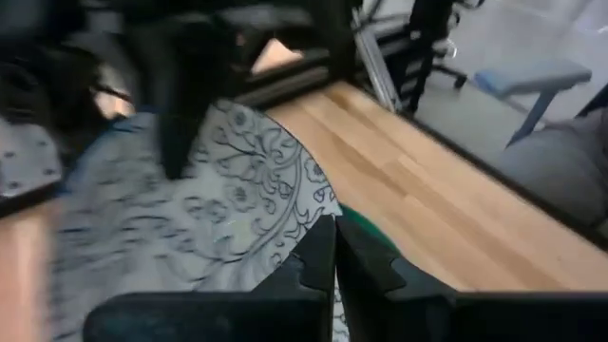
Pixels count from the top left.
**Question:** How far off is the spot at (566,266) from the spot at (35,266)?
A) 0.310 meters B) 0.492 meters
**Answer:** B

**Question:** Say which is more distant from the camera: the spot at (457,224) or the spot at (438,107).
A) the spot at (457,224) B) the spot at (438,107)
**Answer:** B

**Question:** Which sits closer to the camera, the spot at (30,140) or the spot at (566,266), in this frame?
A) the spot at (30,140) B) the spot at (566,266)
**Answer:** B

